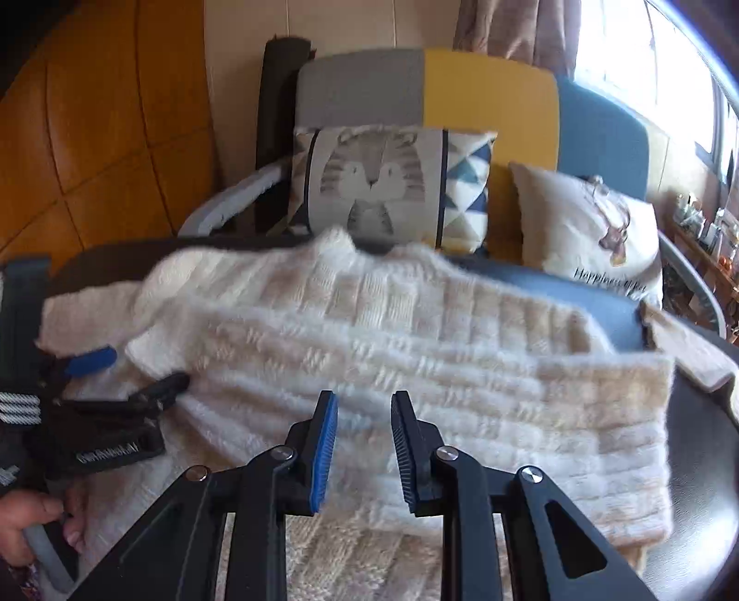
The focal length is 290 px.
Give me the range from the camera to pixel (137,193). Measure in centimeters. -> That's 66.4 cm.
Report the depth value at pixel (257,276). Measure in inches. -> It's roughly 8.8 in from the lens.
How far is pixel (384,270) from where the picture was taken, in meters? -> Approximately 0.217 m.
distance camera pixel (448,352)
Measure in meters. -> Somewhere near 0.167 m.
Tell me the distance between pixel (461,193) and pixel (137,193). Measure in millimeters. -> About 1015 mm.
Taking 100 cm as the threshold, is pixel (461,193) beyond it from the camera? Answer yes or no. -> No
